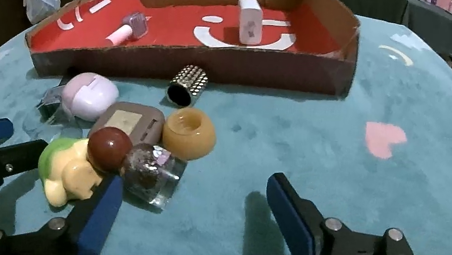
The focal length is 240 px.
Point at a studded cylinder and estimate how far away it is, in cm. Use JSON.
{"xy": [189, 85], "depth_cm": 18.0}
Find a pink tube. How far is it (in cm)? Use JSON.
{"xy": [128, 30], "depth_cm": 28.5}
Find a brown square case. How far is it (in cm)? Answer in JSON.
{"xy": [131, 122], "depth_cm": 15.9}
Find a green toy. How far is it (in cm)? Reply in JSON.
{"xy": [65, 171], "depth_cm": 11.4}
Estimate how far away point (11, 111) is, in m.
0.21
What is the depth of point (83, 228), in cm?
6.7
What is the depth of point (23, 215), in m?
0.12
